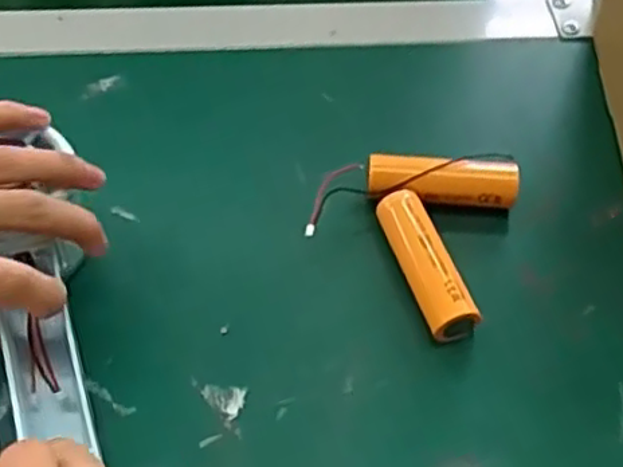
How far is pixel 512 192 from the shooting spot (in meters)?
0.372

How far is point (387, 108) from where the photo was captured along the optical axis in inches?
16.73

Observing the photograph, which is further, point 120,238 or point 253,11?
point 253,11

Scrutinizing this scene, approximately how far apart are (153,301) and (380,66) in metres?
0.187

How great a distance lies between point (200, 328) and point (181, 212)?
2.81 inches

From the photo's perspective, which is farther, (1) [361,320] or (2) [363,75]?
(2) [363,75]

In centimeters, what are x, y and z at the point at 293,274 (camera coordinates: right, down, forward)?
(-0.8, 1.9, 36.0)

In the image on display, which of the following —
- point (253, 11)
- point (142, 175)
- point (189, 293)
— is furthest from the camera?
point (253, 11)

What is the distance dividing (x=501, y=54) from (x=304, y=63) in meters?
0.114

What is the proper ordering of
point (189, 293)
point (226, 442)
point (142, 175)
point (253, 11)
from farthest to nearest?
point (253, 11) > point (142, 175) > point (189, 293) > point (226, 442)

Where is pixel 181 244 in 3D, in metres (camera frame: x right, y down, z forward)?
(-0.062, 0.006, 0.384)

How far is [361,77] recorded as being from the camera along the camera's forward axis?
0.440 metres

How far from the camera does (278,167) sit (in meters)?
0.408

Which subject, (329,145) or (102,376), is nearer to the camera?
(102,376)

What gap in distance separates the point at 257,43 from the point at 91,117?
0.341 ft

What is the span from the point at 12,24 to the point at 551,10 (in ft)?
1.059

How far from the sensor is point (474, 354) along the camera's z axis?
0.338 metres

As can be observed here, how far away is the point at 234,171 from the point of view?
0.407 metres

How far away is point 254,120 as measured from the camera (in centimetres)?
42.7

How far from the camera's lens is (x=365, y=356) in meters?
0.337

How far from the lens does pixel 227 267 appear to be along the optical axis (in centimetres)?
36.9

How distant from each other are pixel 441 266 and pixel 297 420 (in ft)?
0.292

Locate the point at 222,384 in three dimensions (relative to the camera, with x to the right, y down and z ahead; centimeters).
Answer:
(-3.7, 6.3, 33.3)
